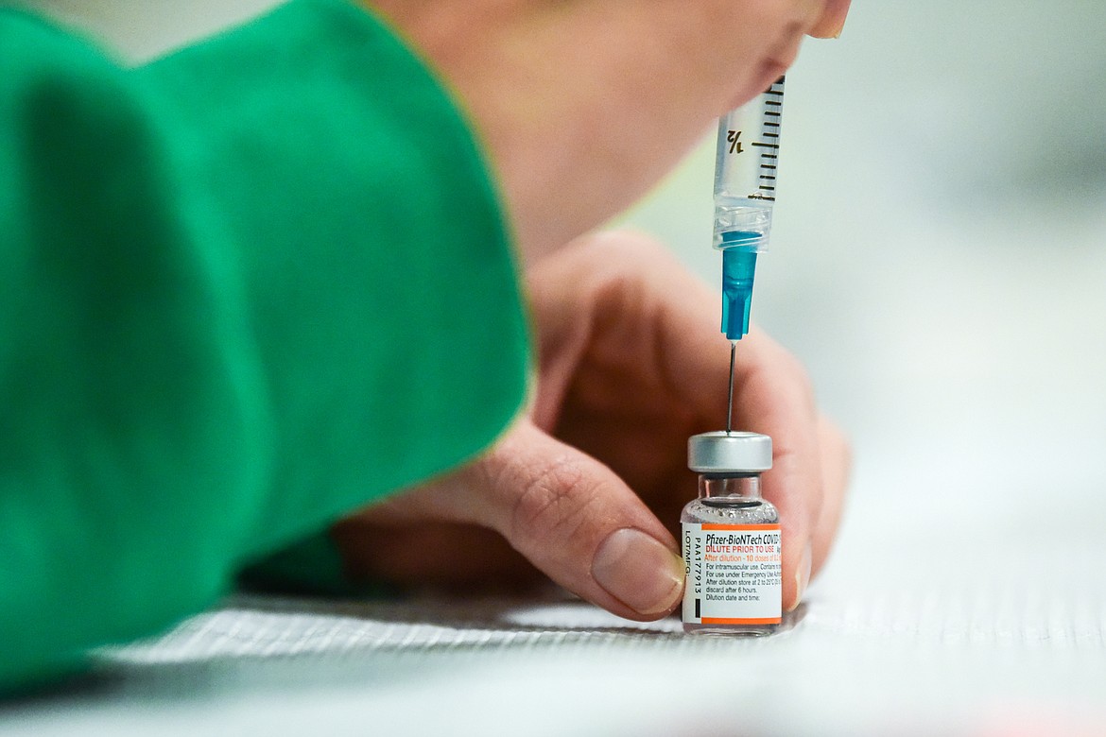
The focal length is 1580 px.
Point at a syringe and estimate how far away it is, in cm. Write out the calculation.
Position in the image: (743, 207)
Opposite edges: (727, 429), (780, 77)
Size in pixels = √((780 − 727)² + (429 − 77)²) = 356 px
Actual size ≈ 6.3 cm
Distance from the camera = focal length × actual size / size in pixels = 1580 × 6.3 / 356 = 28.0 cm
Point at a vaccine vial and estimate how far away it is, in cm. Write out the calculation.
Position in the image: (731, 537)
Opposite edges: (729, 433), (734, 632)
Size in pixels = √((734 − 729)² + (632 − 433)²) = 199 px
Actual size ≈ 3.3 cm
Distance from the camera = focal length × actual size / size in pixels = 1580 × 3.3 / 199 = 26.2 cm
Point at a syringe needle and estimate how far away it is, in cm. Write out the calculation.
Position in the image: (731, 389)
Opposite edges: (728, 433), (734, 340)
Size in pixels = √((734 − 728)² + (433 − 340)²) = 93 px
Actual size ≈ 1.7 cm
Distance from the camera = focal length × actual size / size in pixels = 1580 × 1.7 / 93 = 28.9 cm
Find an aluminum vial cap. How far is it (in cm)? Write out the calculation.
Position in the image: (729, 452)
Opposite edges: (688, 452), (771, 452)
Size in pixels = 771 − 688 = 83 px
Actual size ≈ 1.4 cm
Distance from the camera = focal length × actual size / size in pixels = 1580 × 1.4 / 83 = 26.7 cm
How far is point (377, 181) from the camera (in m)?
0.19
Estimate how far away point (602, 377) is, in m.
0.34
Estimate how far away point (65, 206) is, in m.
0.18
